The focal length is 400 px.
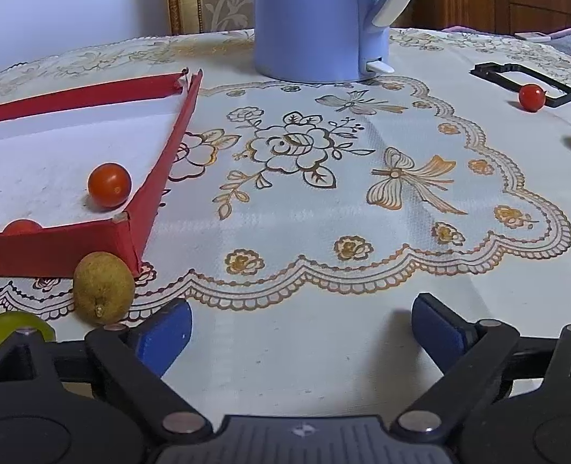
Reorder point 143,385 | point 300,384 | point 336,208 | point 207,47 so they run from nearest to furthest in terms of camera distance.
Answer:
point 143,385 < point 300,384 < point 336,208 < point 207,47

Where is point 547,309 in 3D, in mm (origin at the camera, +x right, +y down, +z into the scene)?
(117, 37, 151)

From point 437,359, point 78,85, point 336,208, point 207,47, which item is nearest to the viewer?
point 437,359

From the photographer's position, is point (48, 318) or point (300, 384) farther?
point (48, 318)

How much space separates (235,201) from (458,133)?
0.585ft

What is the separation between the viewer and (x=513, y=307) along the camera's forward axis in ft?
0.508

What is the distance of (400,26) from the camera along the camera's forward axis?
92.9cm

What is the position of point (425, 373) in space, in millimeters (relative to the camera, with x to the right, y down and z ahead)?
(51, 53, 136)

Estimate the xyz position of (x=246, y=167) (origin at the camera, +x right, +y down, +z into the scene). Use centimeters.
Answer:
(-2.5, -4.1, 25.2)

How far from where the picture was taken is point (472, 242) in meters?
0.189

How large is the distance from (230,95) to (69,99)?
148 millimetres

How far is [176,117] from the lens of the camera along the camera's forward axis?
30.4 centimetres

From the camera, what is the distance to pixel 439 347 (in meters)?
0.111

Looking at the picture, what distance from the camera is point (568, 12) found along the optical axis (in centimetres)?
90.9

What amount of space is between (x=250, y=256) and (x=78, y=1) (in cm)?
90.9

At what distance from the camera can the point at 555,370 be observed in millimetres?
65

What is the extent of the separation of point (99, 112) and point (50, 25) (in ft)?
2.360

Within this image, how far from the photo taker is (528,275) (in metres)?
0.169

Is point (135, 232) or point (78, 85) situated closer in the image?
point (135, 232)

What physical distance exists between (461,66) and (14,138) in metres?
0.491

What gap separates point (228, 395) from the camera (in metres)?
0.134

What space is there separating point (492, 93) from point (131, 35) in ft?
2.700

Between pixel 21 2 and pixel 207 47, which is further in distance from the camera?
pixel 21 2
